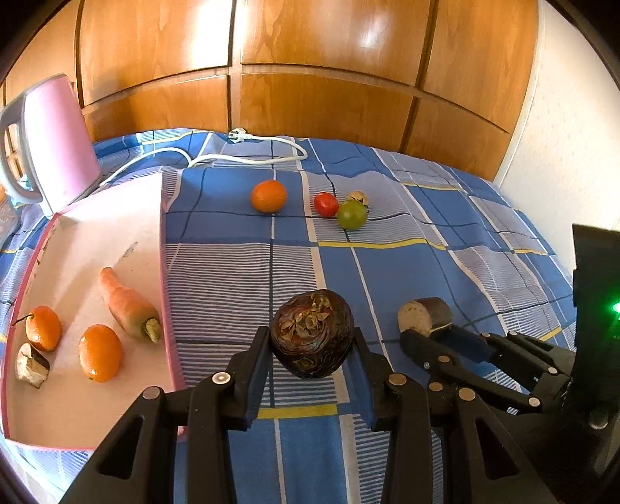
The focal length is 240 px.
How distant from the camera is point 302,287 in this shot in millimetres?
191

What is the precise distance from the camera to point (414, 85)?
35.9cm

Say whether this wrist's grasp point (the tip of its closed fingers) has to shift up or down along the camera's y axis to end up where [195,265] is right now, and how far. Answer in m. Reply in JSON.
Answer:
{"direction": "up", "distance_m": 0.038}

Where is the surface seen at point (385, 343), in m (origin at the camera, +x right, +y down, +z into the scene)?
(0.057, 0.054, 0.162)

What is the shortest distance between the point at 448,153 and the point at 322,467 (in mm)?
667

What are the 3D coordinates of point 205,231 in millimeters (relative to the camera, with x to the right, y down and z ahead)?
(-103, -39, 224)

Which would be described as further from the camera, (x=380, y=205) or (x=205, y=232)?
(x=380, y=205)

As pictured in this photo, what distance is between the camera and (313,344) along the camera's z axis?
9.8cm

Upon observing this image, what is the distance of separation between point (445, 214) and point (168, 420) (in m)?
0.38

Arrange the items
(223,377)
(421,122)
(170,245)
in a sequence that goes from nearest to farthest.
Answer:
(223,377) < (170,245) < (421,122)

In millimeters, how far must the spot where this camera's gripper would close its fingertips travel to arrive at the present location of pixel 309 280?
72

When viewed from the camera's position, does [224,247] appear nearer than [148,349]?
No

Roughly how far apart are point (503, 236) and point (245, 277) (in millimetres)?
408

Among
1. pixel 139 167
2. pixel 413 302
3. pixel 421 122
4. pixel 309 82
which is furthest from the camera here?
pixel 421 122

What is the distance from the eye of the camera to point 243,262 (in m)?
0.20

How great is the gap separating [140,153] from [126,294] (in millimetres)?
408

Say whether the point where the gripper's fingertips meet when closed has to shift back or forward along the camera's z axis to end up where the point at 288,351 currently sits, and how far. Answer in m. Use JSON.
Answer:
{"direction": "back", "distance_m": 0.030}

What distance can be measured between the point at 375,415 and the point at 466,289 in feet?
0.66

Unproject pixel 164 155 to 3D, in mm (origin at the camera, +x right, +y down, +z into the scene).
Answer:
(-262, -208, 341)

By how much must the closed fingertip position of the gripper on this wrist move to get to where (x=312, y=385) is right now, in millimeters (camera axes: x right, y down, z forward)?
(3, 37, 4)

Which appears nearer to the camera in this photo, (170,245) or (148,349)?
(148,349)

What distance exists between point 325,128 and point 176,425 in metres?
0.52

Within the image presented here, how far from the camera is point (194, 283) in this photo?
7.02 inches

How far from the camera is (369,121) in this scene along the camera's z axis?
1.393 ft

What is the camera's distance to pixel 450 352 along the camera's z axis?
11.7 centimetres

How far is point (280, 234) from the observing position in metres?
0.23

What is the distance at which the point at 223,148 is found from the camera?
37.3 centimetres
